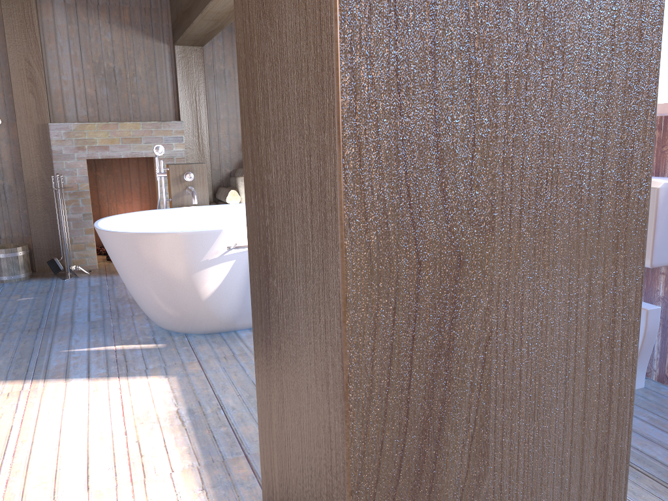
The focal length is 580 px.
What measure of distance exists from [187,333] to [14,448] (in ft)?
4.21

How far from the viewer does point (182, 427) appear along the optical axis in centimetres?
230

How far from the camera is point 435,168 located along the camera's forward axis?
37 centimetres

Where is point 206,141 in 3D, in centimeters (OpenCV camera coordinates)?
(-122, -105, 555)

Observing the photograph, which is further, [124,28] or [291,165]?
[124,28]

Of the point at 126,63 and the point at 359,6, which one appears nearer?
the point at 359,6

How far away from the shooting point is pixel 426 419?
40 cm

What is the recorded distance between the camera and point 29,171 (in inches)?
198

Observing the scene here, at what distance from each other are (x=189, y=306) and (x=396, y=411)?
2.96 m

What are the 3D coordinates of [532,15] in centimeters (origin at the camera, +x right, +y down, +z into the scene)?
(13, -15, 37)

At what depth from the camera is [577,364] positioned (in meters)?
0.44

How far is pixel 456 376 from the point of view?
15.7 inches

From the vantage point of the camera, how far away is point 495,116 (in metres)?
0.38

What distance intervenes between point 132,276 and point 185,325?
1.32ft

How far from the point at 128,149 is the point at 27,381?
9.42 feet

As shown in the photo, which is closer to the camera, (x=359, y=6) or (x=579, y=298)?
(x=359, y=6)

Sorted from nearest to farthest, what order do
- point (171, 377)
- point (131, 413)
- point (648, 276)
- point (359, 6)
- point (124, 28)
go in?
point (359, 6), point (131, 413), point (648, 276), point (171, 377), point (124, 28)

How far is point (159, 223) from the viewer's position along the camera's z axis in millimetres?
4016

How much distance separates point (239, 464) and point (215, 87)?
433cm

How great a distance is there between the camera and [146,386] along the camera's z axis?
8.84 ft

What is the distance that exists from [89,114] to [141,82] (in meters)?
0.56

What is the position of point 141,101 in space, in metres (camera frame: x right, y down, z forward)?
(-1.78, -1.38, 5.36)

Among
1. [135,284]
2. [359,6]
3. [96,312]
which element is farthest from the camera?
[96,312]
